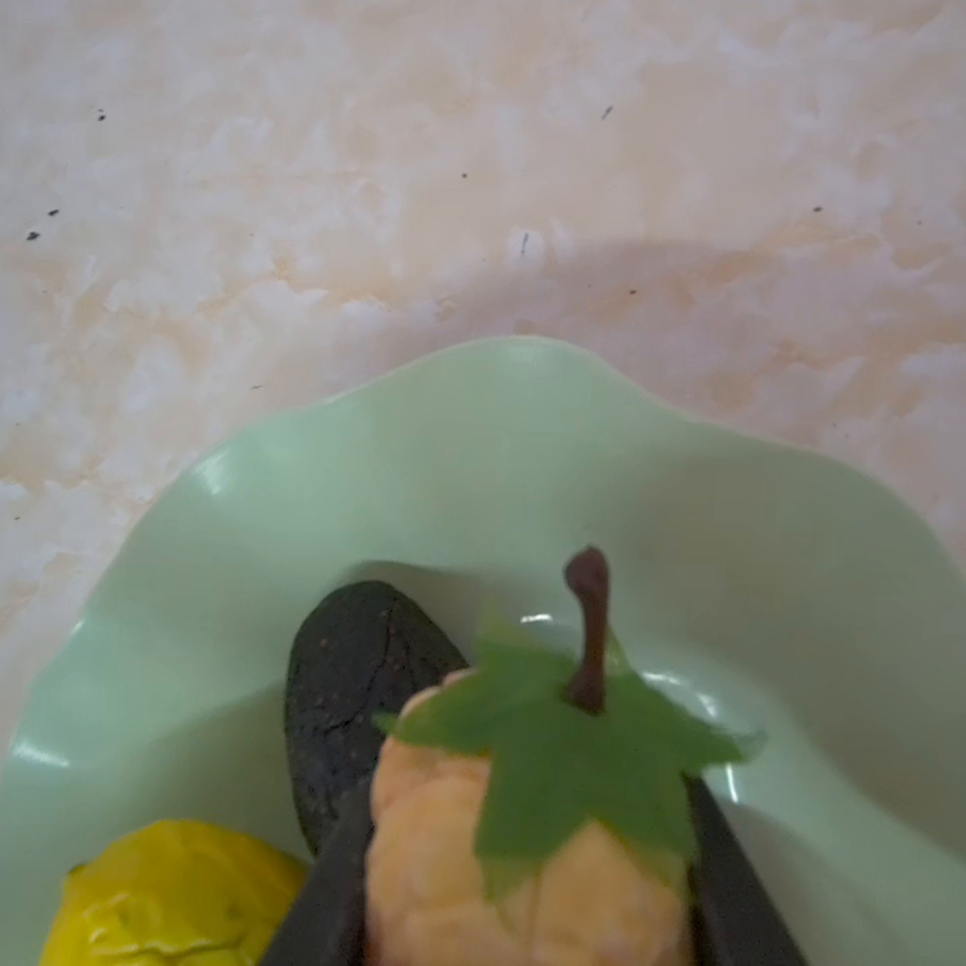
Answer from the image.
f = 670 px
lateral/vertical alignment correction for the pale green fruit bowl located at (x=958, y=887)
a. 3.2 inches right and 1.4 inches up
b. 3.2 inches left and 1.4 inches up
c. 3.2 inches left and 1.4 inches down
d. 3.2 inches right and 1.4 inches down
d

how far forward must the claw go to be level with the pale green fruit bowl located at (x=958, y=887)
0.4 inches

